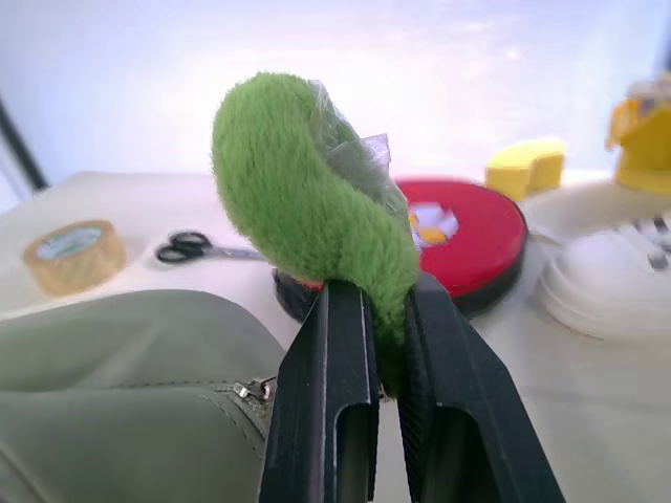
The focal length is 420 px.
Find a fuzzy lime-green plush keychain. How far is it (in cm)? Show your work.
Pixel: (304, 198)
Opposite edges: (230, 91), (404, 326)
Apparent size = √((404 − 230)² + (326 − 91)²) = 292 px
True size ≈ 5.8 cm
Depth = focal length × true size / apparent size = 420 × 5.8 / 292 = 8.3 cm
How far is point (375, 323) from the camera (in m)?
0.077
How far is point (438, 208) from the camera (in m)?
0.412
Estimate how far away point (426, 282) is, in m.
0.079
